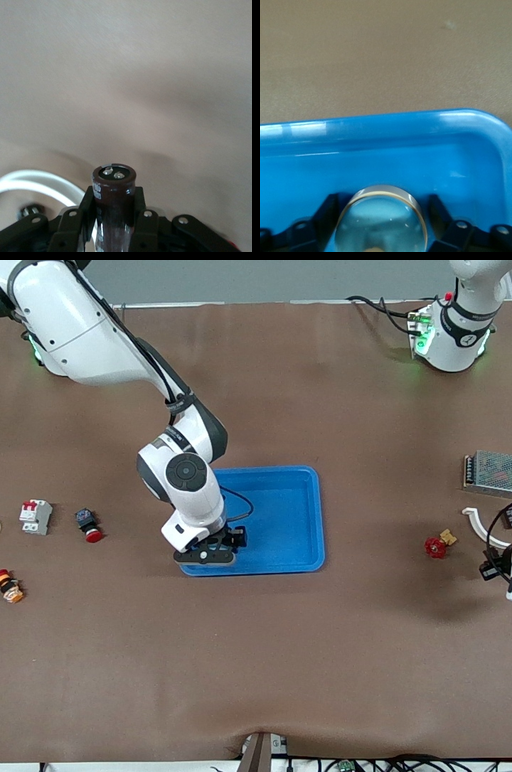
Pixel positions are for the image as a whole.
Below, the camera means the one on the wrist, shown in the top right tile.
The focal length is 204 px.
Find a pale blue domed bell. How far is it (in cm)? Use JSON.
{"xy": [380, 223], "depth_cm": 12.0}
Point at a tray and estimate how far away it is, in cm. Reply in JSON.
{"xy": [479, 157], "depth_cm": 13.6}
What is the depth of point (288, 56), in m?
0.154
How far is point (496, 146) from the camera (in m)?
0.117
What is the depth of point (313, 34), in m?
0.152
